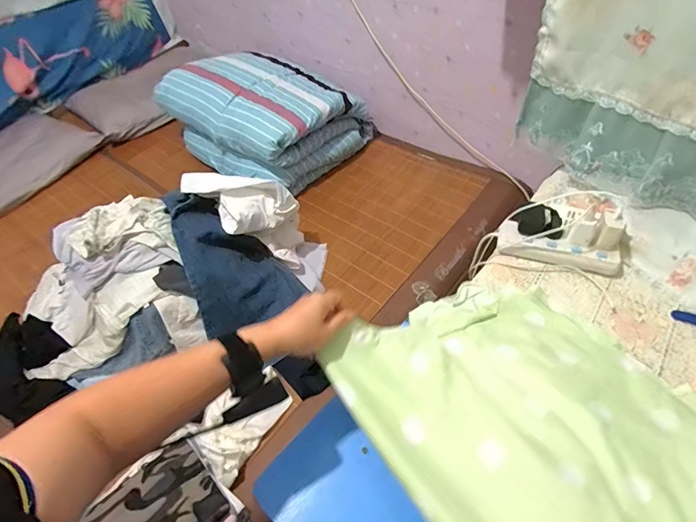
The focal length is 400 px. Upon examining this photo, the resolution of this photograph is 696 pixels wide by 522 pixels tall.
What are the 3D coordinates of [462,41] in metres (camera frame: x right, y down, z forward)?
(0.362, -0.692, 1.247)

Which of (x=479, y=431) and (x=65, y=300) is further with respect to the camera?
(x=65, y=300)

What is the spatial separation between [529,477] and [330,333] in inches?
10.77

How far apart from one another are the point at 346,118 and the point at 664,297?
108.5cm

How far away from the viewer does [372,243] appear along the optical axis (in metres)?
1.26

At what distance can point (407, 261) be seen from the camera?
119.6cm

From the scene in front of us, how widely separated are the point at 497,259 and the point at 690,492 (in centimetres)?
43.1

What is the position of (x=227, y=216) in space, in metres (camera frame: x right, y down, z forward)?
(-0.315, -0.115, 1.036)

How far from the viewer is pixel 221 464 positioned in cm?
82.7

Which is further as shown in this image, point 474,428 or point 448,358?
point 448,358

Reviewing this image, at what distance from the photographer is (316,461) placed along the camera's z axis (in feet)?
1.76

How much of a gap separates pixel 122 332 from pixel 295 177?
720mm

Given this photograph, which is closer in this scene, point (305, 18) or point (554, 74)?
point (554, 74)

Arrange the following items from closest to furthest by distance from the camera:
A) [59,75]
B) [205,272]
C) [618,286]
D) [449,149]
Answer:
[618,286]
[205,272]
[449,149]
[59,75]

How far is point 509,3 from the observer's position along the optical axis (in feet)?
3.49

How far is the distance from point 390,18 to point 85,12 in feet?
4.50

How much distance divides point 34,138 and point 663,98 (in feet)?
6.63

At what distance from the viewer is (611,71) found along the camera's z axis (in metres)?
0.72

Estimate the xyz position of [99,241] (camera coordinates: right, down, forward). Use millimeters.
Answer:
(-565, -43, 898)

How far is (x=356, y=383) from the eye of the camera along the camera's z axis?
47.7cm

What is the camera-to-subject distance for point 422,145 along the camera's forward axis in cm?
161.4

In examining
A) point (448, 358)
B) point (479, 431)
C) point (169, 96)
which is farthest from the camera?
point (169, 96)

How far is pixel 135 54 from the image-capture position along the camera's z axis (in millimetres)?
2059
